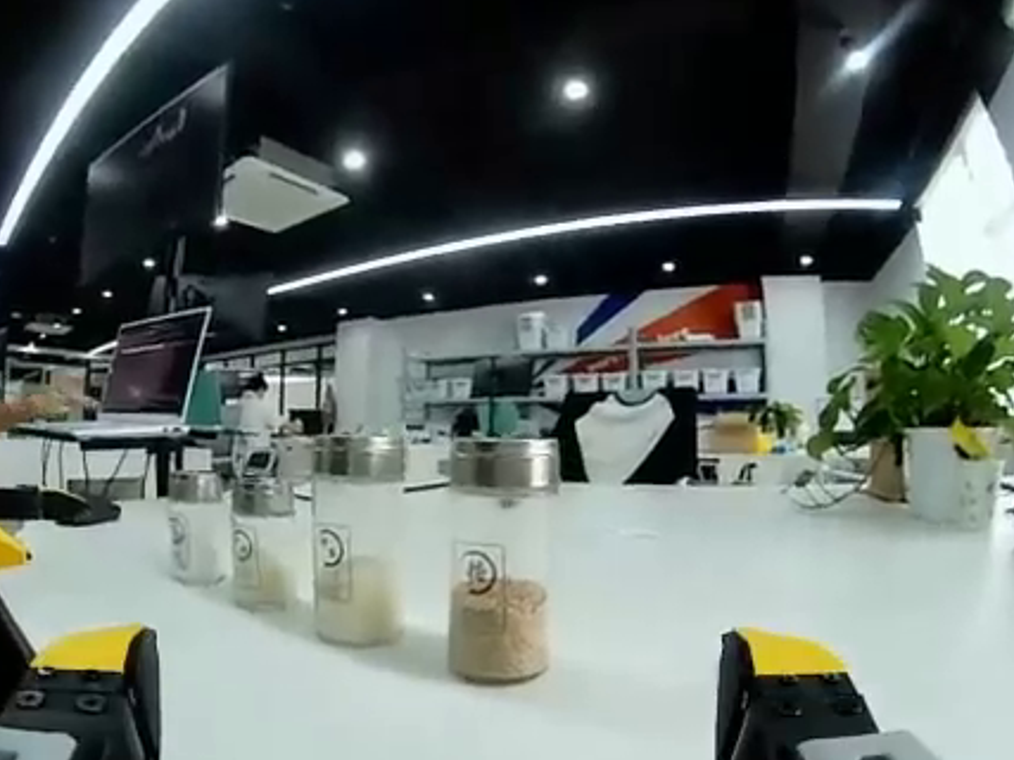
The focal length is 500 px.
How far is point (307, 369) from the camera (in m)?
5.896
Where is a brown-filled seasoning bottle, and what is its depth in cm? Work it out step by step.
Position in the image: (504, 561)
Endpoints: (451, 559), (546, 561)
Size in the image = sqrt((546 - 451)**2 + (561 - 559)**2) = 95 px
Physical size ~ 4.4 cm
Depth = focal length * physical size / size in the image = 500 * 4.4 / 95 = 23.2 cm
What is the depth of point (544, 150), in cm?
332.1
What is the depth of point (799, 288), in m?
4.092
